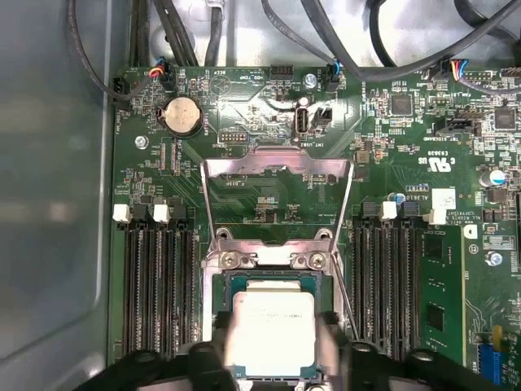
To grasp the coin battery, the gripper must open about 2.4 centimeters.
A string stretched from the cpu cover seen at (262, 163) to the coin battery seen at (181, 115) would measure 5.1 centimeters.
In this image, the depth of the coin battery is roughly 17.6 centimeters.
